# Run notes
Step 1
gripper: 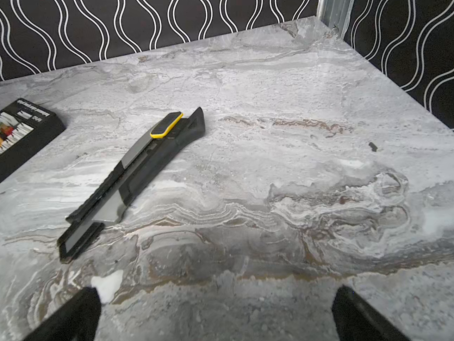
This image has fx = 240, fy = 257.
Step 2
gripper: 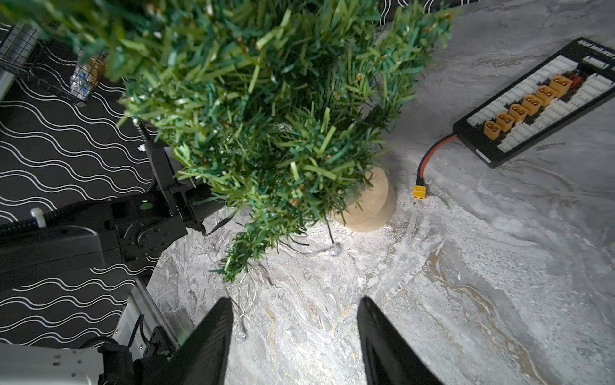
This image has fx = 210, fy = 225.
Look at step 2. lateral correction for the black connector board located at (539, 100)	Right.
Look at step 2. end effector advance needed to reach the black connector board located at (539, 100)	0.190 m.
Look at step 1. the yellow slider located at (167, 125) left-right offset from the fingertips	Left 0.049 m.
